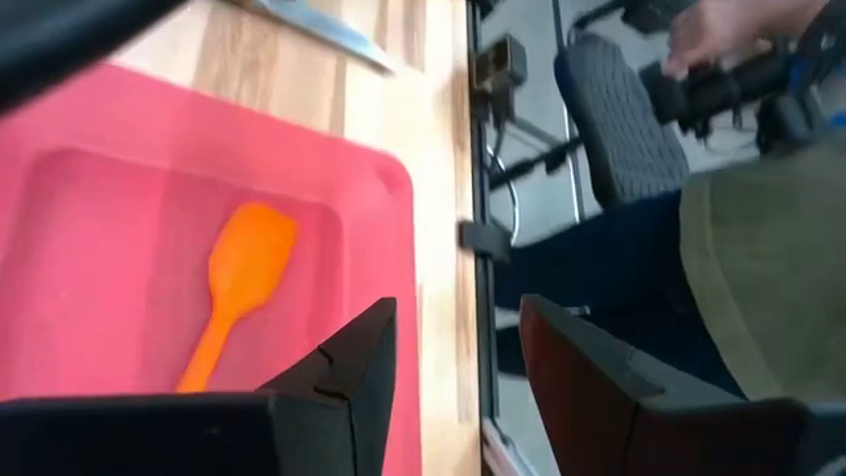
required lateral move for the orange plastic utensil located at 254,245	left
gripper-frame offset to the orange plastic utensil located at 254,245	11.3 cm left, 3.4 cm down, 14.3 cm forward
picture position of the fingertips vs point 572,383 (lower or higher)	higher
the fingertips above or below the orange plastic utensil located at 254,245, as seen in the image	below
